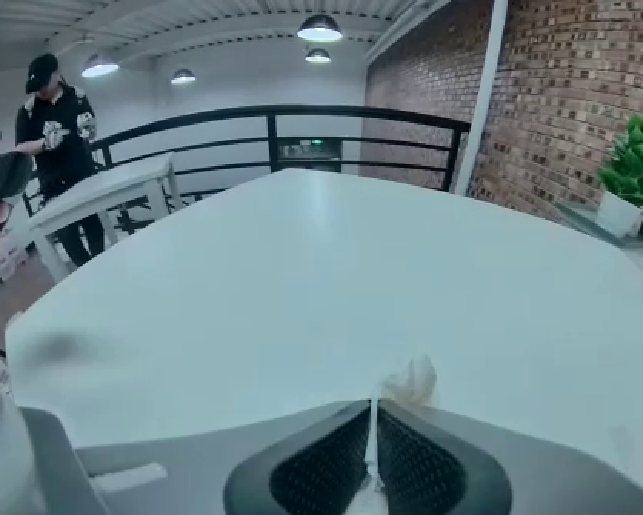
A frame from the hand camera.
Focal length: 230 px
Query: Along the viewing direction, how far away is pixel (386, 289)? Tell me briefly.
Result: The camera sees pixel (386, 289) at a depth of 18.5 cm.
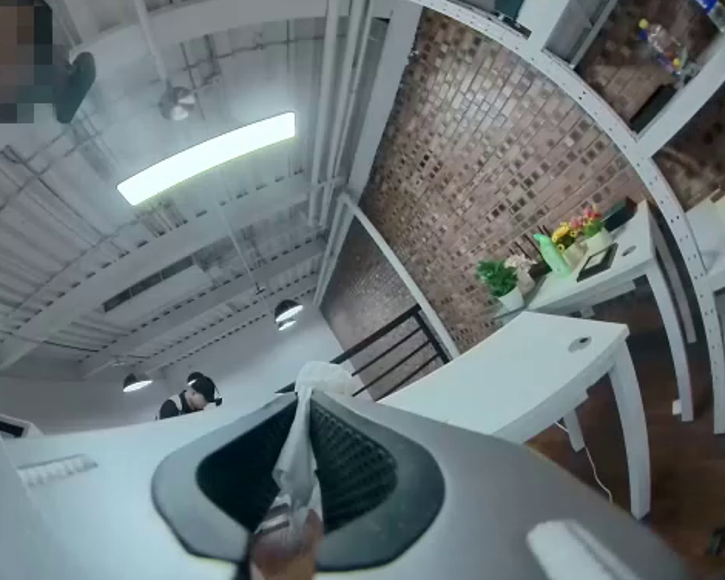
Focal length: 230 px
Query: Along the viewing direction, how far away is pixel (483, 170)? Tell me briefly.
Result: The camera sees pixel (483, 170) at a depth of 135.1 cm.
